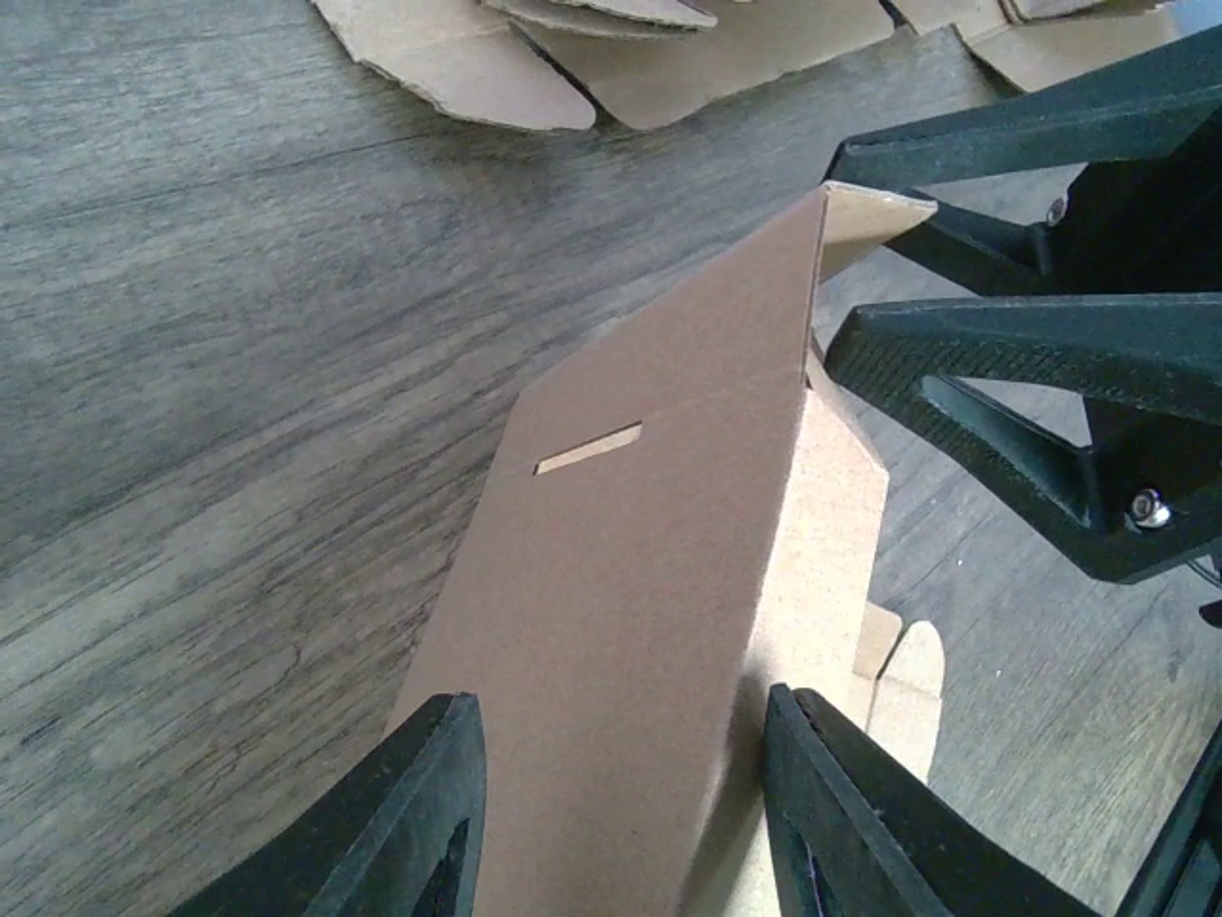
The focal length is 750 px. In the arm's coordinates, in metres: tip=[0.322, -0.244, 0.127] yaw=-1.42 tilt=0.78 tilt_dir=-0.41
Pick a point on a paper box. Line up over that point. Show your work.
Paper box: at (663, 558)
Going straight down, the gripper lands at: (553, 717)
Error right in the picture ≈ 0.014 m
Error up in the picture ≈ 0.024 m
Picture right, in the arm's axes = (cos(yaw), sin(yaw)) = (cos(-1.42), sin(-1.42)) = (0.150, -0.989)
Picture up, in the arm's axes = (-sin(yaw), cos(yaw)) = (0.989, 0.150)
Move = error right · picture right + error up · picture up = 0.014 · (0.150, -0.989) + 0.024 · (0.989, 0.150) = (0.026, -0.010) m
Target = tip + move = (0.322, -0.244) + (0.026, -0.010) = (0.348, -0.254) m
Length of the move = √(0.026² + (-0.010)²) = 0.028 m
Lined up already (within 0.02 m)? 0.028 ≥ 0.02, so no
